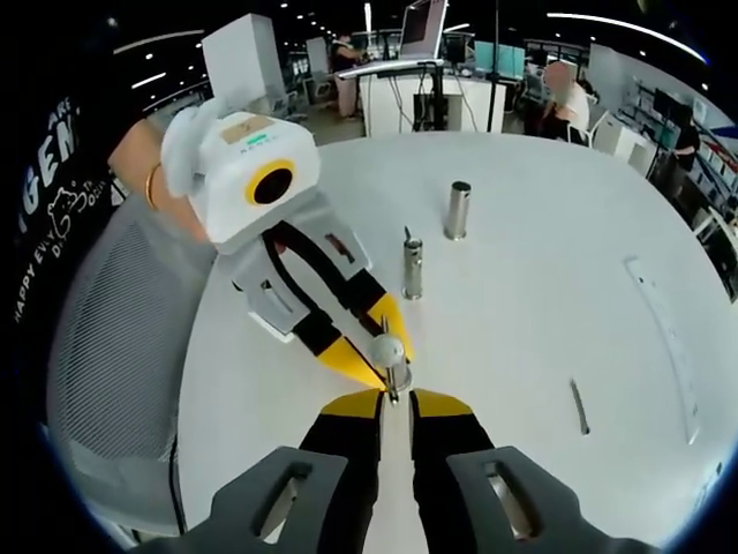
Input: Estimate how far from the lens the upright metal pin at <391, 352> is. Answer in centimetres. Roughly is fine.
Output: ~12 cm
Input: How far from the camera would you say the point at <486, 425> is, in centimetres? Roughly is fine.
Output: ~15 cm
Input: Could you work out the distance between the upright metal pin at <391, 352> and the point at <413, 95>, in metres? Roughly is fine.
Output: ~2.00 m
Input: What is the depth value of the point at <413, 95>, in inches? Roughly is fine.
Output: ~58 in
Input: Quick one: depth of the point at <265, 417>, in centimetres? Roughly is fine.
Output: ~16 cm
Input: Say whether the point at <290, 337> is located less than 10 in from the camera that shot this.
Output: yes
